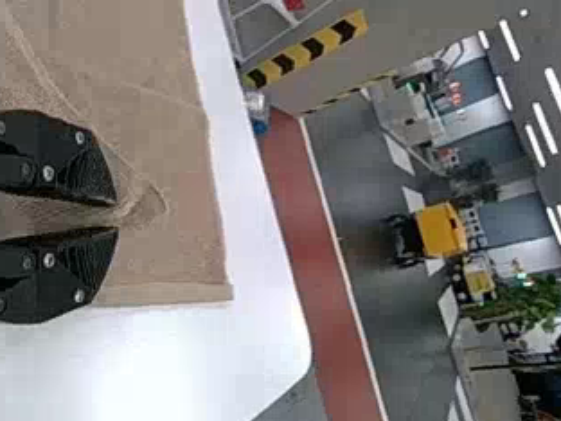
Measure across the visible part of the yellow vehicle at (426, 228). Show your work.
Real size: about 51.2 cm
Opposite edges: (422, 211), (433, 257)
Size in pixels = sqrt((433 - 422)^2 + (257 - 211)^2) = 47 px
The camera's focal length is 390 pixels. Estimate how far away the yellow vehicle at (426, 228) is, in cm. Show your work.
Depth = focal length * real size / size in pixels = 390 * 51.2 / 47 = 424.9 cm
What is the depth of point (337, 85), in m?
2.637
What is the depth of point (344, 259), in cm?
306.2
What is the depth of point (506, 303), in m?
7.187
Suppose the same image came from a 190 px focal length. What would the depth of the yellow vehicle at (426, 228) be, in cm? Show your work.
Depth = focal length * real size / size in pixels = 190 * 51.2 / 47 = 207.0 cm
